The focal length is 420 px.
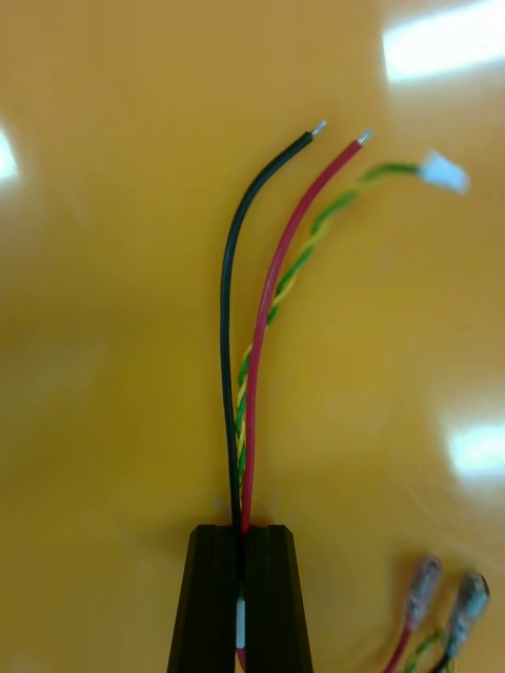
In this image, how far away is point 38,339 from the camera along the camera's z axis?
0.09 meters

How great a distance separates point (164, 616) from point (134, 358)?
7.5 cm

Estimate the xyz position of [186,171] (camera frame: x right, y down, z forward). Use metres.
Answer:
(-0.011, -0.031, 0.077)

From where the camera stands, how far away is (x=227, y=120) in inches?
2.93

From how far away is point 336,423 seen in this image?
9.3cm

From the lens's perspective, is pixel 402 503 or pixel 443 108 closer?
pixel 443 108

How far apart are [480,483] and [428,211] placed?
6.5 centimetres

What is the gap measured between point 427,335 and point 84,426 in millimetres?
78

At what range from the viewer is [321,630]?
4.44 inches

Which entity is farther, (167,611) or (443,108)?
(167,611)

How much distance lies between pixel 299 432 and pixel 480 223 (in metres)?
0.06

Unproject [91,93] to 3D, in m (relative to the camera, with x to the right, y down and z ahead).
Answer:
(-0.027, -0.043, 0.073)

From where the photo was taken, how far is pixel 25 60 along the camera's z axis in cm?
7.2

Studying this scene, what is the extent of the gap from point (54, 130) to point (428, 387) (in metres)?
0.09

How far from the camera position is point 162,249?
82 mm

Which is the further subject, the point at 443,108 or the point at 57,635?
the point at 57,635

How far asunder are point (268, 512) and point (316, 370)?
0.126ft

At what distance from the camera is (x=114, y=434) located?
0.09 meters

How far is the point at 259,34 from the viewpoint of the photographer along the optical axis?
0.07 metres

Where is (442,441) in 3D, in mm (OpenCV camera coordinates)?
(46, 24, 94)

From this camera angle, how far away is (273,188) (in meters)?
0.08
